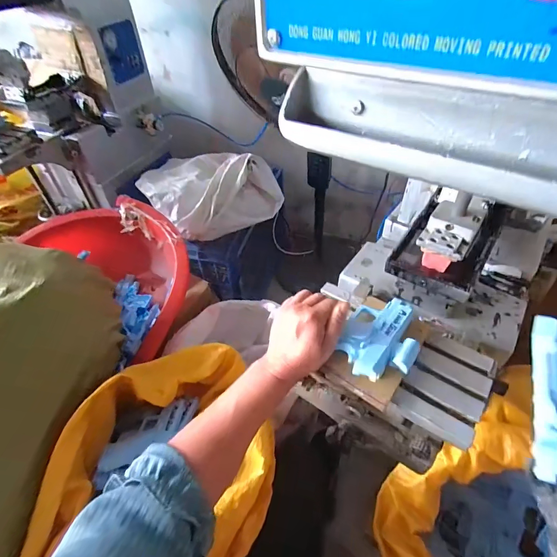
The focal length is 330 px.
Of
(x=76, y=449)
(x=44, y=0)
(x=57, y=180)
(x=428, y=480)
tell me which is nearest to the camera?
(x=76, y=449)

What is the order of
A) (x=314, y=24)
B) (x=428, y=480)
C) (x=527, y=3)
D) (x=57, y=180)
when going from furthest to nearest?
(x=57, y=180)
(x=428, y=480)
(x=314, y=24)
(x=527, y=3)

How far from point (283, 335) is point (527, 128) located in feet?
0.901

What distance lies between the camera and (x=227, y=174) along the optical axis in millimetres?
1121

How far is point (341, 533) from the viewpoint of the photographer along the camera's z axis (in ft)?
2.284

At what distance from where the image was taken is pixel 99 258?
106.4 cm

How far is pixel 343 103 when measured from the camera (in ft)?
0.746

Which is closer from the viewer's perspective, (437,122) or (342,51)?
(342,51)

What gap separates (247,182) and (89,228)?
550 mm

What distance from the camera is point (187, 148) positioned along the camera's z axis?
1.692 meters

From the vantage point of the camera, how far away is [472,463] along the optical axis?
0.558 meters

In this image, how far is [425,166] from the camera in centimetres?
19.3

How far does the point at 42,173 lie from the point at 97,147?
26.6 centimetres

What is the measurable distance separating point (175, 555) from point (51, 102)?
1.395m

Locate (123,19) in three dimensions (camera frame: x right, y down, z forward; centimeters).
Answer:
(-56.0, -93.8, 120.9)

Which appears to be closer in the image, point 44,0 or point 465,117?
point 465,117

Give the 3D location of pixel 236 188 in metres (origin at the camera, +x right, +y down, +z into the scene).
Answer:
(-0.140, -0.300, 1.117)

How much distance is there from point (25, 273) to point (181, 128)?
127.5 cm

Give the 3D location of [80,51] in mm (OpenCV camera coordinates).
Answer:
(-694, -796, 1173)

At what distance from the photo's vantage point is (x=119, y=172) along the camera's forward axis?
129.9cm

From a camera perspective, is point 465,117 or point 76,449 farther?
point 76,449

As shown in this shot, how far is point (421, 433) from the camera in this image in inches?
14.93

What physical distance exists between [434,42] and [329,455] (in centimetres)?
81.2
